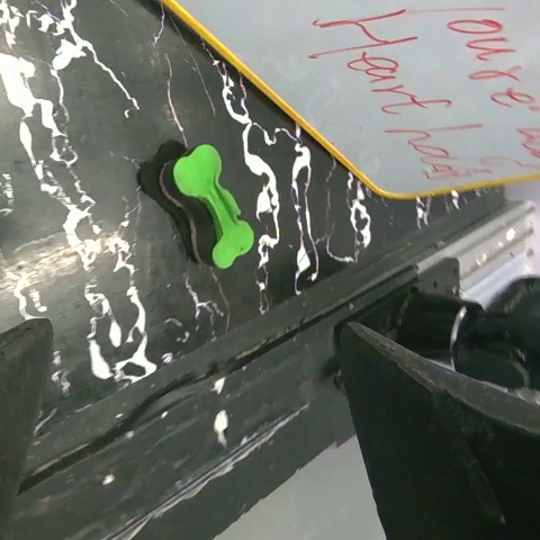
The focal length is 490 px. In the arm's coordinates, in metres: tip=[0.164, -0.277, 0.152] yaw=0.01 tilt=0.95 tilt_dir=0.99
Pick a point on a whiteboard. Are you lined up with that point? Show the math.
Whiteboard: pixel (473, 95)
Spot straight below the gripper: (36, 281)
Error right in the picture: about 0.215 m
Error up in the picture: about 0.104 m
Picture right, in the arm's axes = (cos(yaw), sin(yaw)) = (cos(0.01), sin(0.01)) = (1.000, 0.010)
Picture up, in the arm's axes = (-sin(yaw), cos(yaw)) = (-0.010, 1.000)
Move = error right * picture right + error up * picture up = 0.215 * (1.000, 0.010) + 0.104 * (-0.010, 1.000) = (0.214, 0.106) m
New position = tip + move = (0.164, -0.277) + (0.214, 0.106) = (0.378, -0.171) m
Length of the move = sqrt(0.214^2 + 0.106^2) = 0.239 m
Lined up (within 0.02 m)? 0.239 >= 0.02, so no
